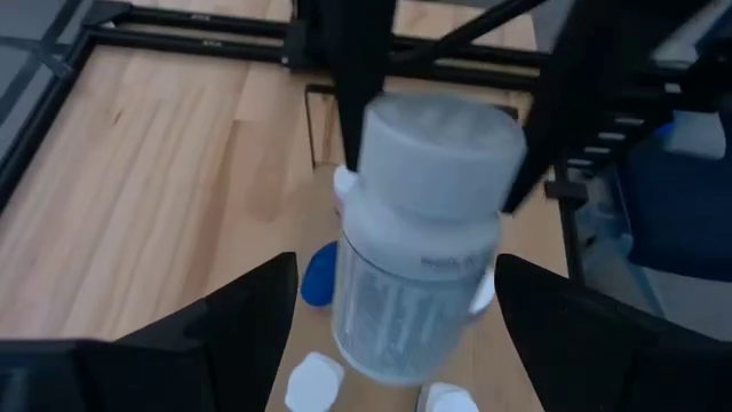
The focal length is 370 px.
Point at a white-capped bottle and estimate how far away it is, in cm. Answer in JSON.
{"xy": [418, 234], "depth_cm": 9.8}
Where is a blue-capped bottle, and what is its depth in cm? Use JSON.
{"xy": [318, 271], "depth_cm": 32.3}
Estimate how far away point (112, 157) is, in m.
0.51
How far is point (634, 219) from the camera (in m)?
0.88
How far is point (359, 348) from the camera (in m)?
0.13
